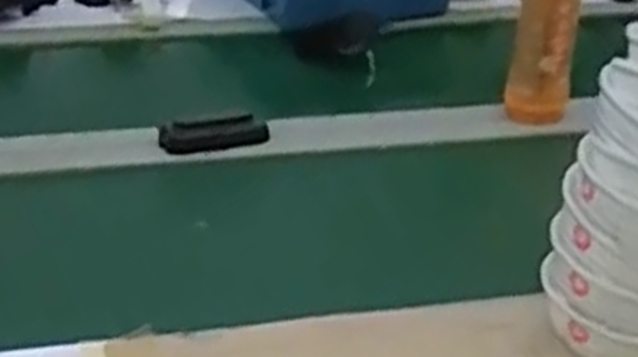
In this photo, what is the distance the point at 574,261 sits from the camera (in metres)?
0.758

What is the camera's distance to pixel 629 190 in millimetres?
729

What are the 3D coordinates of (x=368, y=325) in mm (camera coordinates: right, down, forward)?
(36, 107, 780)

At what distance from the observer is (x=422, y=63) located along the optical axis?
1559 mm

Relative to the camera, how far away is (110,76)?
1.387m

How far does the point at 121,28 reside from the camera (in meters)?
1.379

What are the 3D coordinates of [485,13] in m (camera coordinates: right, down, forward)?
(0.227, -0.226, 1.530)

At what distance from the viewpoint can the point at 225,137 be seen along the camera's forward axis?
107.7 centimetres

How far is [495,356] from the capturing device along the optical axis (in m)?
0.764

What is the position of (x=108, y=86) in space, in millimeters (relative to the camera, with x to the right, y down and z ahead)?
(-271, -118, 1389)

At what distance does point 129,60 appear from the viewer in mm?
1386

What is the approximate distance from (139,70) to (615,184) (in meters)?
0.791

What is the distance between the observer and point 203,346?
75.4 centimetres
